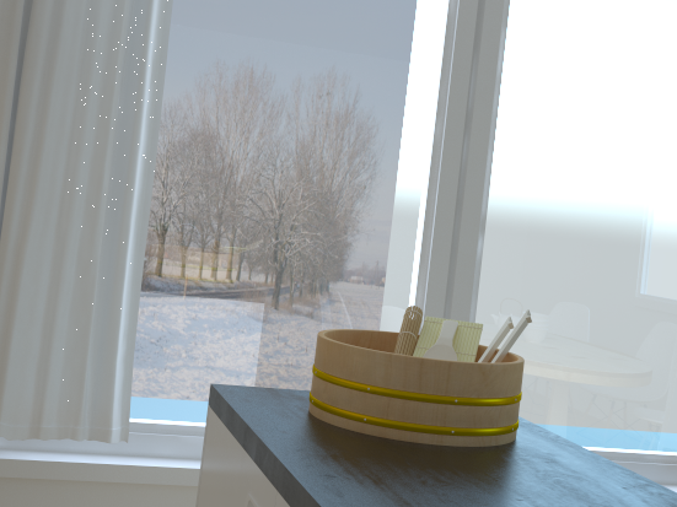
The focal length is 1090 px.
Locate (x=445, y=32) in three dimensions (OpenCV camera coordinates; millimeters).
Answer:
(340, -700, 3402)

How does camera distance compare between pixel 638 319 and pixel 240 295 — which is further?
pixel 638 319

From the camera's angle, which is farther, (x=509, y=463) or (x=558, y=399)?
(x=558, y=399)

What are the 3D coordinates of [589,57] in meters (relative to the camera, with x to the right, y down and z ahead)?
(0.83, -0.65, 3.56)

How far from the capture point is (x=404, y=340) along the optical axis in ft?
6.88

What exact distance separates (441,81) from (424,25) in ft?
0.62

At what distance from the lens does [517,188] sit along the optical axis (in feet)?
11.6

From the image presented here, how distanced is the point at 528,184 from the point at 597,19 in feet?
1.99

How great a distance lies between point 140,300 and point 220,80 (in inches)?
27.2

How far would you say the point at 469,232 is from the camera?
345cm

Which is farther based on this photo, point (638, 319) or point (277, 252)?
point (638, 319)

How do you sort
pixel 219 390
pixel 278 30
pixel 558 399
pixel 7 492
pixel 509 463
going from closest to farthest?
pixel 509 463, pixel 219 390, pixel 7 492, pixel 278 30, pixel 558 399

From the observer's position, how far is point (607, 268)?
3.63 meters

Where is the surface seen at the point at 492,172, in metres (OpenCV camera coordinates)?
(0.49, -0.26, 3.49)

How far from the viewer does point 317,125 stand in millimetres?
3324

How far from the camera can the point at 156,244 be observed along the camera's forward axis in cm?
321

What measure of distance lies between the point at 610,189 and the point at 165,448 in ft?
5.42

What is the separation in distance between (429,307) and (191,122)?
94 centimetres

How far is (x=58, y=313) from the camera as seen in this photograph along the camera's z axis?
2.94 metres

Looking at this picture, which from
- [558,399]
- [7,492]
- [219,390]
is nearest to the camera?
[219,390]

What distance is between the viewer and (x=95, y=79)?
2949 millimetres

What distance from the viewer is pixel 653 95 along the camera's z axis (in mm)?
3637

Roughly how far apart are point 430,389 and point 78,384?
4.73 ft
